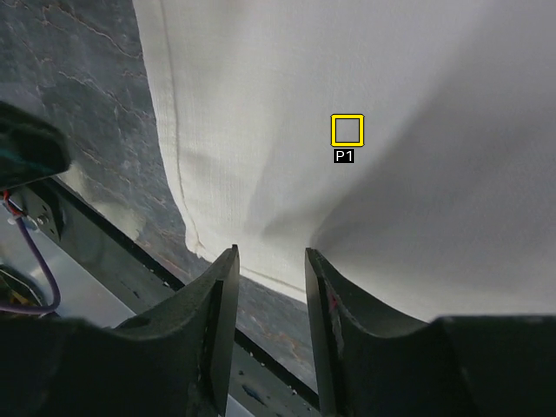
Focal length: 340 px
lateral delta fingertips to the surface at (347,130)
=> Something like 26 mm to the right.
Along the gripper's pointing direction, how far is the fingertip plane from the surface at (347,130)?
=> The surface at (347,130): 11 mm.
